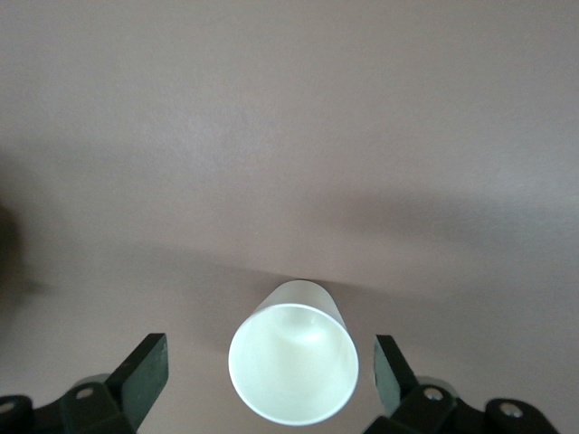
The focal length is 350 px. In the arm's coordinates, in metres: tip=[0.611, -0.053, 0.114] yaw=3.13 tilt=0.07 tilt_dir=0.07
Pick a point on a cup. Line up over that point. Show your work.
Cup: pixel (280, 391)
Going straight down, the gripper lands at: (289, 289)
Offset right in the image ~ -0.002 m
Offset up in the image ~ -0.053 m
Image right, in the arm's axes = (cos(yaw), sin(yaw)) = (cos(3.13), sin(3.13)) = (-1.000, 0.012)
Image up, in the arm's axes = (-sin(yaw), cos(yaw)) = (-0.012, -1.000)
Move = offset right * image right + offset up * image up = -0.002 * (-1.000, 0.012) + (-0.053) * (-0.012, -1.000) = (0.003, 0.053) m
Goal = tip + move = (0.611, -0.053) + (0.003, 0.053) = (0.614, 0.000) m
Distance to move = sqrt(0.003**2 + 0.053**2) = 0.053 m
Lined up before the move (within 0.02 m)? 0.053 >= 0.02, so no
